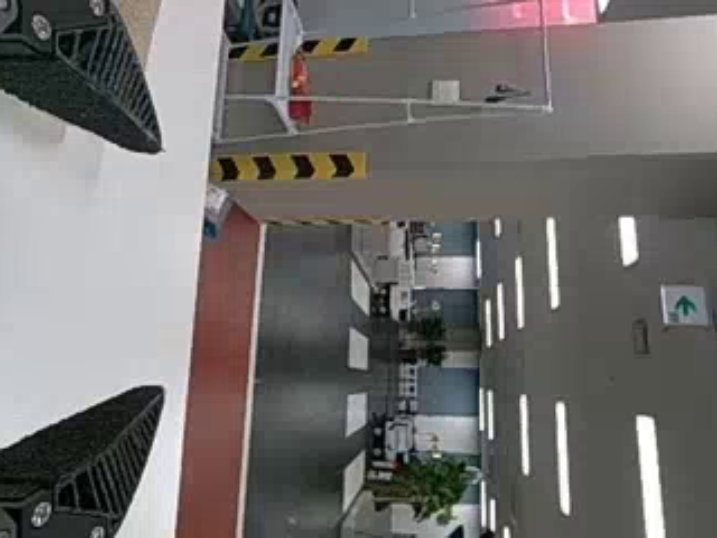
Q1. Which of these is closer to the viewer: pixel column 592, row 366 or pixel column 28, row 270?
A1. Pixel column 28, row 270.

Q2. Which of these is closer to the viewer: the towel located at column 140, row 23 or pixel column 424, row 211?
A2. The towel located at column 140, row 23.

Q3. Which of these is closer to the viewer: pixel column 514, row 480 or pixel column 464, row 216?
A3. Pixel column 464, row 216.

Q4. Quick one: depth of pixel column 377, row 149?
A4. 2.27m.

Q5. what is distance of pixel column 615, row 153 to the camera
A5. 2.07m.

